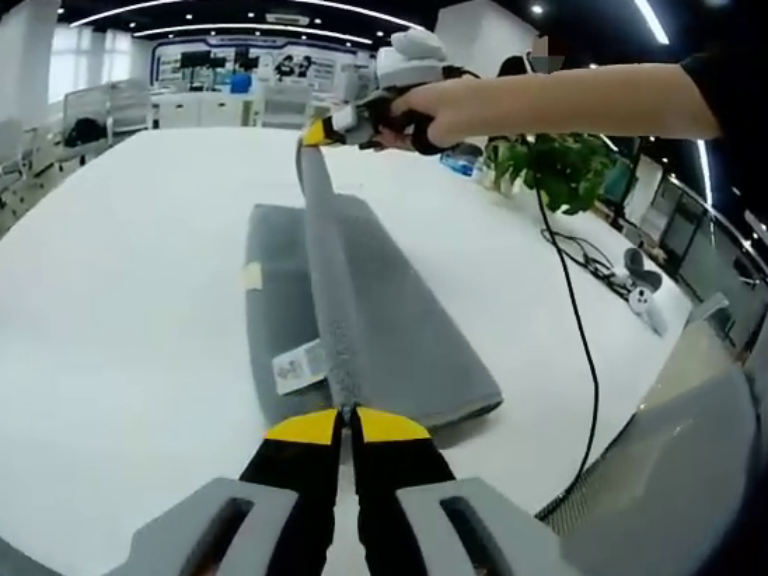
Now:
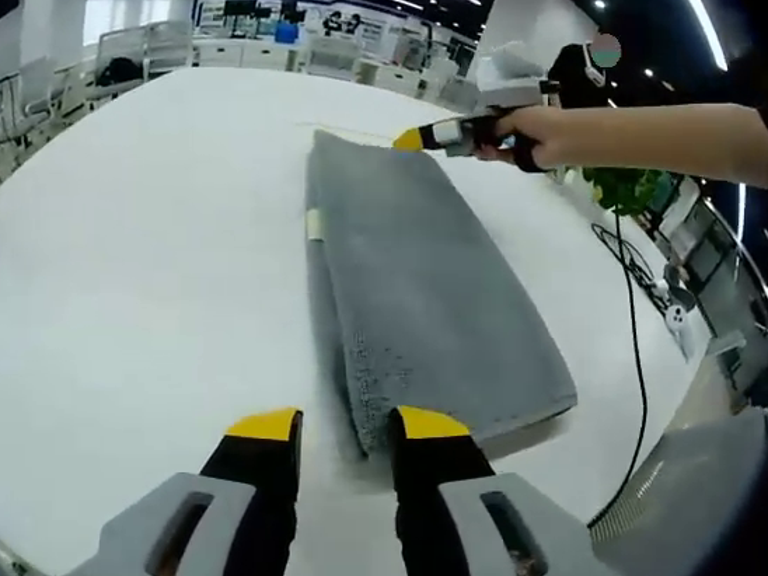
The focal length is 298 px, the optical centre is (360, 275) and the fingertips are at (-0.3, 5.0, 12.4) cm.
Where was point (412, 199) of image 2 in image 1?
[337, 243]
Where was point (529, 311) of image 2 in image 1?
[448, 328]
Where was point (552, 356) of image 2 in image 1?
[473, 365]
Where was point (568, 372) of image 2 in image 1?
[490, 376]
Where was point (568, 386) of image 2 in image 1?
[488, 388]
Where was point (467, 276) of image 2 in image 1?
[382, 303]
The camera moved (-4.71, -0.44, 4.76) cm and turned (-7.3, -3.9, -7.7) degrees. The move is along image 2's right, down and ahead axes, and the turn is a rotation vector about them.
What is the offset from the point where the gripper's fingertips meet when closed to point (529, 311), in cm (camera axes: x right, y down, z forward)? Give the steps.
Same point in image 1: (448, 328)
Lens distortion: too large to triangulate
Estimated depth ≈ 20.5 cm
Right of the camera ≈ 13.2 cm
Down from the camera ≈ 2.8 cm
Offset = (right, down, depth) - fingertips = (13.2, 2.8, 20.5) - (-0.3, 5.0, 12.4) = (13.5, -2.2, 8.1) cm
Between the fingers? no
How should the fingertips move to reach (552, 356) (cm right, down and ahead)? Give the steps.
Same point in image 1: (473, 365)
Lens distortion: too large to triangulate
Estimated depth ≈ 17.6 cm
Right of the camera ≈ 13.9 cm
Down from the camera ≈ 5.8 cm
Offset = (right, down, depth) - fingertips = (13.9, 5.8, 17.6) - (-0.3, 5.0, 12.4) = (14.2, 0.8, 5.2) cm
Between the fingers? no
